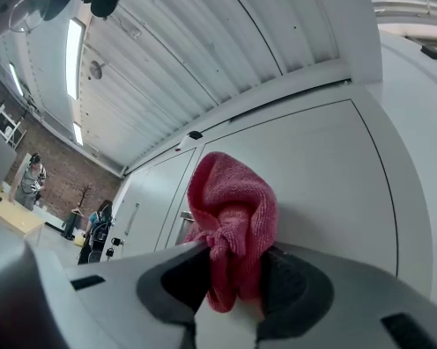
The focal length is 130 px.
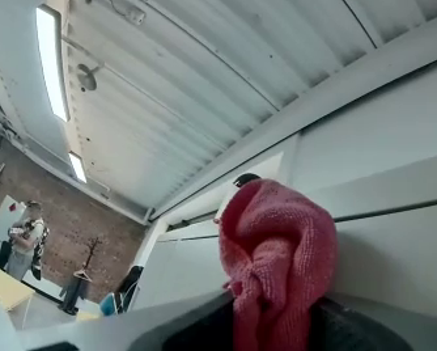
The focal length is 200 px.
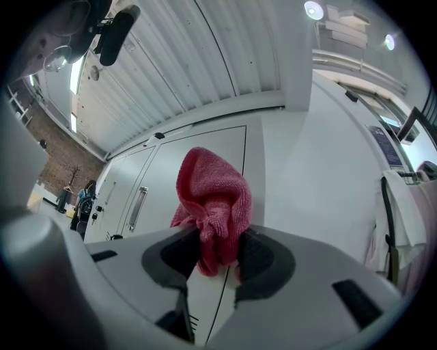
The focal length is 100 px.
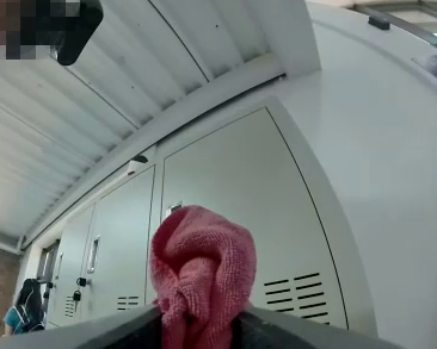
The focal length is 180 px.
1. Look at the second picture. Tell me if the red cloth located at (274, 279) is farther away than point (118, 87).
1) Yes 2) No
2) No
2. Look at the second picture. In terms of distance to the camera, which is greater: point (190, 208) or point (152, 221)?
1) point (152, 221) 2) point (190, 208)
1) point (152, 221)
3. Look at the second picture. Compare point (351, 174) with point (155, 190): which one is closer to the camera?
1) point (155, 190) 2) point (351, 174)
2) point (351, 174)
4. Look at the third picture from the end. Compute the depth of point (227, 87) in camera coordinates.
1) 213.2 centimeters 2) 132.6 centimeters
2) 132.6 centimeters
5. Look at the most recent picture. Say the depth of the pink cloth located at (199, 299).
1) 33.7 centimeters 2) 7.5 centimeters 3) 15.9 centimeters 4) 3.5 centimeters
2) 7.5 centimeters
